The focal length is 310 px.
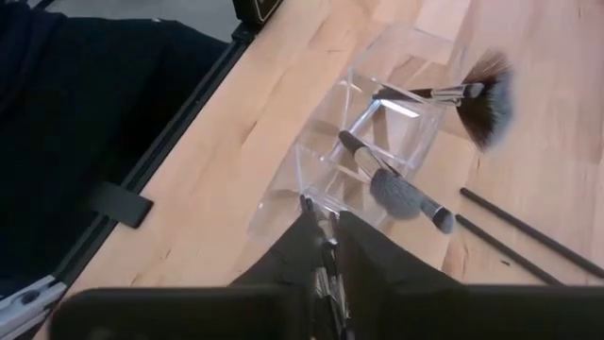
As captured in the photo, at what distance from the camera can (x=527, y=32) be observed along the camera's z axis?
31.4cm

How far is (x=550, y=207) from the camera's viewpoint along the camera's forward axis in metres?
0.23

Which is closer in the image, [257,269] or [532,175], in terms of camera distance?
[257,269]

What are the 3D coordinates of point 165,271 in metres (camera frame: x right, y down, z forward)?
(-0.101, 0.075, 0.231)

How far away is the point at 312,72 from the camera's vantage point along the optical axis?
1.006ft

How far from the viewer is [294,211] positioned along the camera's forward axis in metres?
0.24

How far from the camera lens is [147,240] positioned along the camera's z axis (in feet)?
0.79

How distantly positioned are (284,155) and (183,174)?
8.9 cm

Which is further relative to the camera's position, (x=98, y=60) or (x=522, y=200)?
(x=98, y=60)

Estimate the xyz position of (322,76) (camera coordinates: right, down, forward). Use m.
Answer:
(0.023, -0.095, 0.304)

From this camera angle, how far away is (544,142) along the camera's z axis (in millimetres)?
259

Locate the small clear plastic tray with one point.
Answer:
[311, 165]

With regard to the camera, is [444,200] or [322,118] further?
[322,118]

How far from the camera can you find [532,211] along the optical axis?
0.771ft

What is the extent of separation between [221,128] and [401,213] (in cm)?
19.8

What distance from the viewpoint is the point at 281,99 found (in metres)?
0.29

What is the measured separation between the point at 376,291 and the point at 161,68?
536mm

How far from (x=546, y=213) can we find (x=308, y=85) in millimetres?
226
